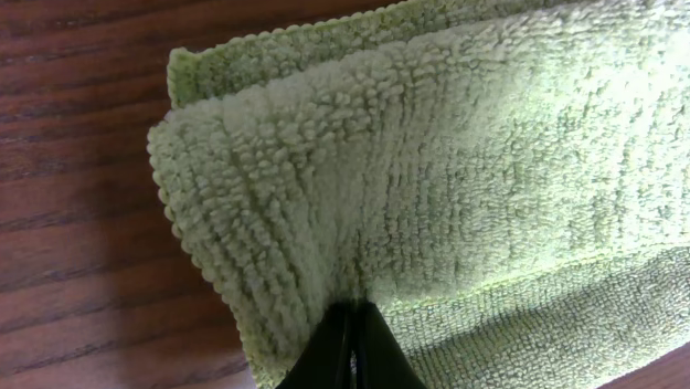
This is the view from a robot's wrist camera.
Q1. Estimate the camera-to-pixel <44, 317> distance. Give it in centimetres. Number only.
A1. 8.0

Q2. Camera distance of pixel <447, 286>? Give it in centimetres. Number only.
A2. 9.2

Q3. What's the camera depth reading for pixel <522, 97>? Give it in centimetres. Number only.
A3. 8.0

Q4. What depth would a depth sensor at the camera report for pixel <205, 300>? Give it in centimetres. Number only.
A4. 8.8

